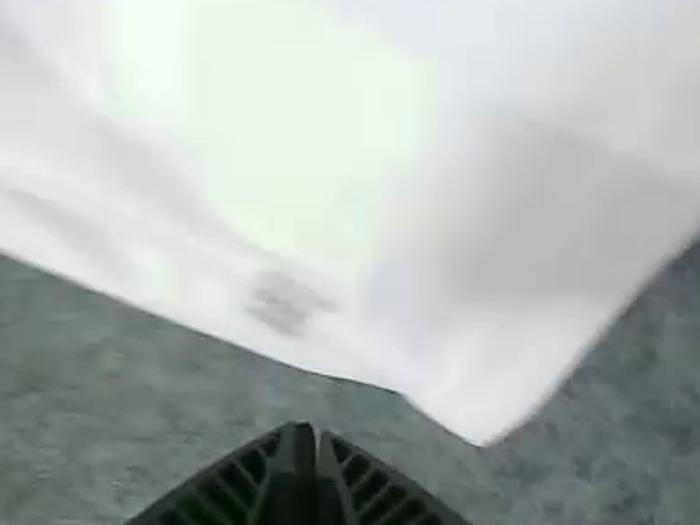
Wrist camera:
How do the spot at pixel (x=133, y=0) and the spot at pixel (x=547, y=402) compare, which is closer to the camera? spot at pixel (x=133, y=0)
How far away does the spot at pixel (x=250, y=338) sit from the point where this was shot in mm? Number only. 183
need distance the spot at pixel (x=133, y=0) to the spot at pixel (x=81, y=204)
In mm, please. Number only. 43
Which sits closer to the camera, the spot at pixel (x=124, y=315) or the spot at pixel (x=393, y=83), in this frame? spot at pixel (x=393, y=83)
i need the depth for the spot at pixel (x=81, y=204)
In mm, please. Number only. 169
Based on this photo, what's the distance between the spot at pixel (x=393, y=83) and the spot at pixel (x=547, y=402) in mm? Number only. 83
